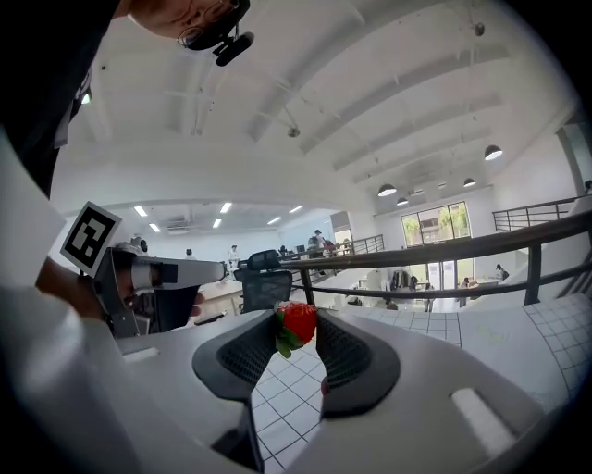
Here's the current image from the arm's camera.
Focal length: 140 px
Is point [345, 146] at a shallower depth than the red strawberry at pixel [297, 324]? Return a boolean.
False

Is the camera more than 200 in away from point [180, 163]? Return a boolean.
False

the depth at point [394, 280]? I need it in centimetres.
506.5 cm from the camera.

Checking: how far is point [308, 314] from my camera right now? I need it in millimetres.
Its depth is about 96 mm.

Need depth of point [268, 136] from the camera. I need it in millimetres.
2527 mm, roughly.

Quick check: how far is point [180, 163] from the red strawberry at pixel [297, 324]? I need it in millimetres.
They're about 2825 mm apart.

